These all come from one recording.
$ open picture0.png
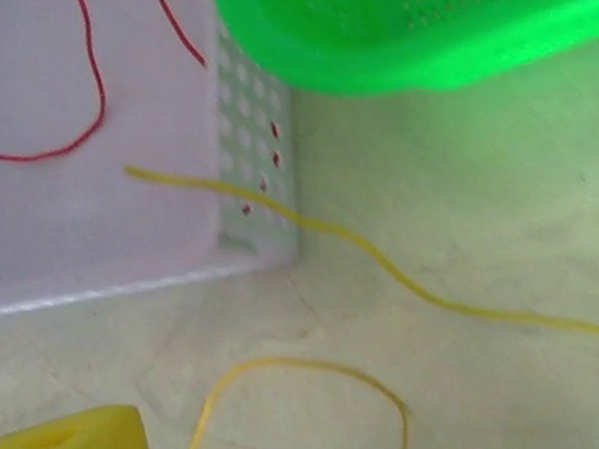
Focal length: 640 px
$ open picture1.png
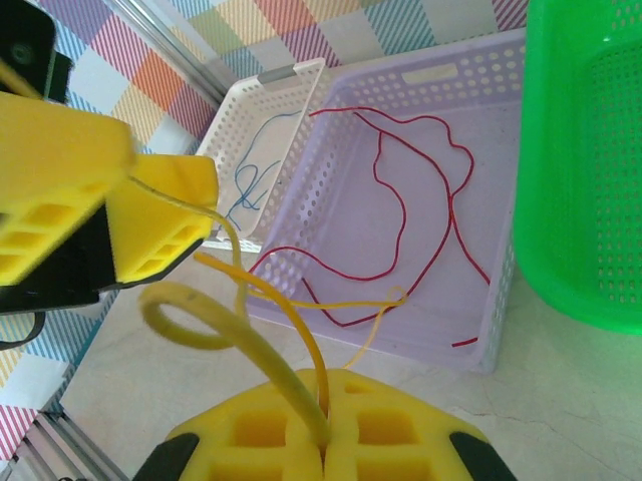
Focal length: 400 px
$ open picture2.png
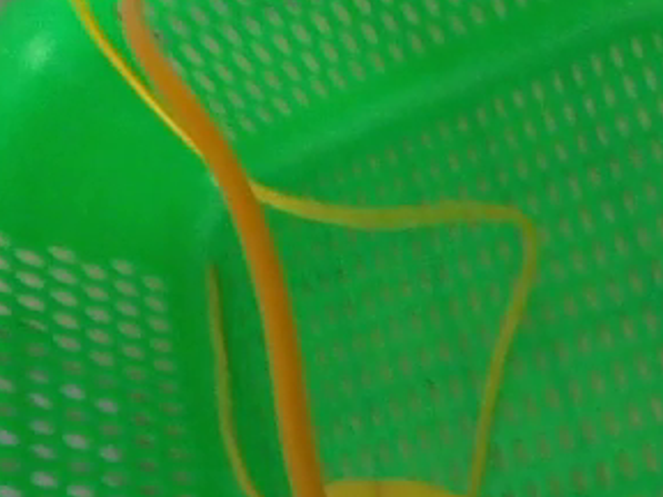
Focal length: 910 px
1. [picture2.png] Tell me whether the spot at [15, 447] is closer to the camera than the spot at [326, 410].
yes
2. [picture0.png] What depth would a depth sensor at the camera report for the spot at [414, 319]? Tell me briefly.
27.4 cm from the camera.
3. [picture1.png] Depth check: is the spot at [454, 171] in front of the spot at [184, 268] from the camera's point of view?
yes
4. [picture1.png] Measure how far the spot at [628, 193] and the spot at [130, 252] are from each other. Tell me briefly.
Straight line: 39.3 cm.
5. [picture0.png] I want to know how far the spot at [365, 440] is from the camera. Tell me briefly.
I'd estimate 27.4 cm.
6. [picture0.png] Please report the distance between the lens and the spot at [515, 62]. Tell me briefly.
About 26.2 cm from the camera.
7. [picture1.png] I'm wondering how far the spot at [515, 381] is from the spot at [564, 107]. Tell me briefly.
Looks like 25.0 cm.
